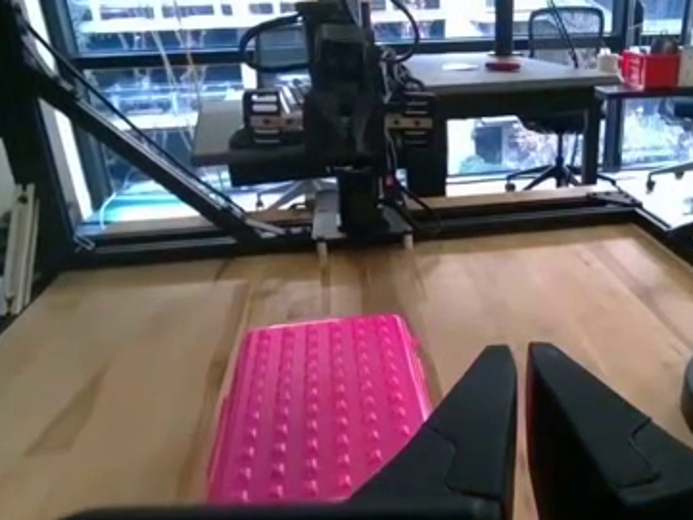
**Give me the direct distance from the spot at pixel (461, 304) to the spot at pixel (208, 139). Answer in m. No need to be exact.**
0.62 metres

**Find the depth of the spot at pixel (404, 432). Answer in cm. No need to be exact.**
35 centimetres

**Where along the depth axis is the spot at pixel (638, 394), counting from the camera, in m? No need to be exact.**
0.45 metres

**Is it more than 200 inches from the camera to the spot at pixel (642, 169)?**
no

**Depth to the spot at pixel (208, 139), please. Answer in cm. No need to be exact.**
109 centimetres

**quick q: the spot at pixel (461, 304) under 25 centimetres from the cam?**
no

